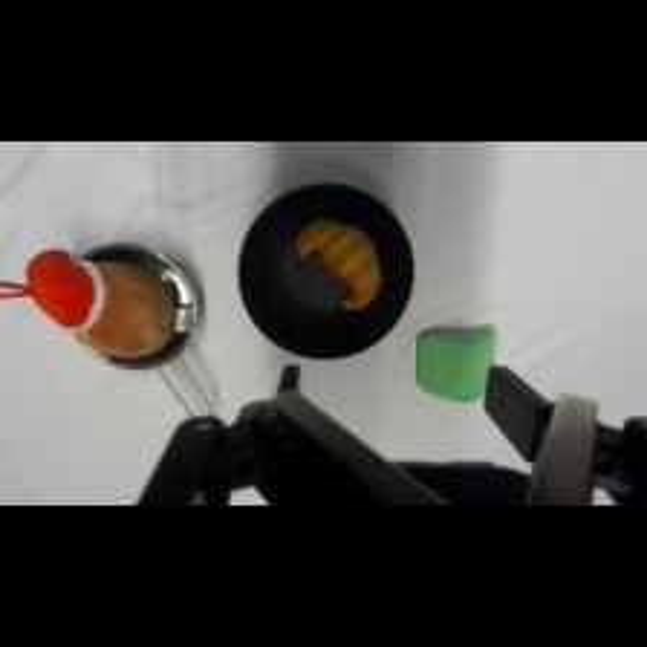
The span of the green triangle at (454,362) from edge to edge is 88 millimetres.
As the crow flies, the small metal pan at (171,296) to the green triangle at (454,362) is 334 millimetres.
